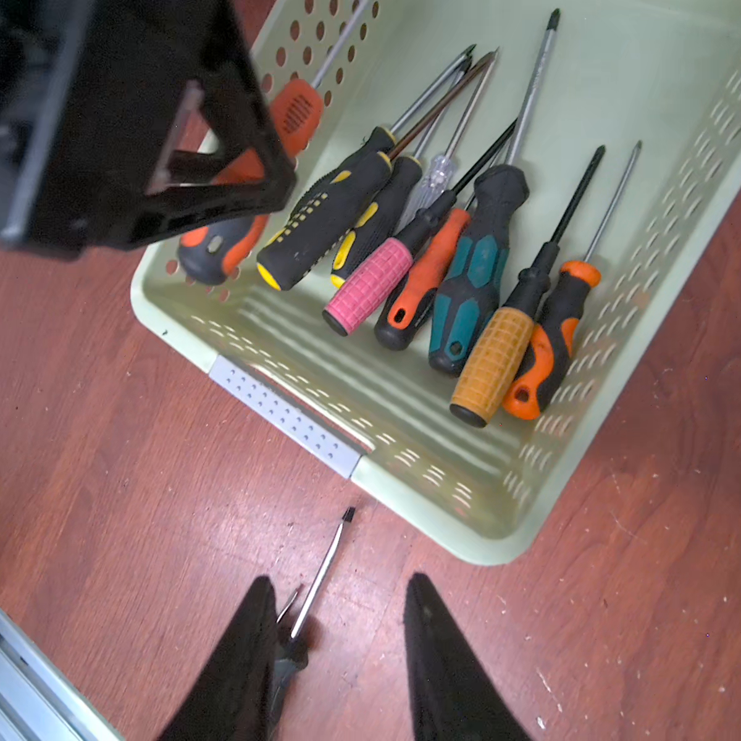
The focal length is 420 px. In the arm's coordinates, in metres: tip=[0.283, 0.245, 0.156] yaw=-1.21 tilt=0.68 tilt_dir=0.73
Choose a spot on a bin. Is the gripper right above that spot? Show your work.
Bin: at (411, 495)
Spot straight below the gripper: (423, 506)
Gap right in the image ≈ 0.005 m, after correcting for the viewing angle (in raw pixels, the point is left of the landing spot)
Gap up in the image ≈ 0.015 m
Image right, in the arm's axes = (cos(yaw), sin(yaw)) = (cos(-1.21), sin(-1.21)) = (0.353, -0.936)
Image up, in the arm's axes = (-sin(yaw), cos(yaw)) = (0.936, 0.353)
Move = gap right × image right + gap up × image up = 0.005 × (0.353, -0.936) + 0.015 × (0.936, 0.353) = (0.016, 0.001) m
Goal = tip + move = (0.283, 0.245) + (0.016, 0.001) = (0.299, 0.246) m
Length of the move = √(0.016² + 0.001²) = 0.016 m
Lined up (within 0.02 m)? 0.016 < 0.02, so yes
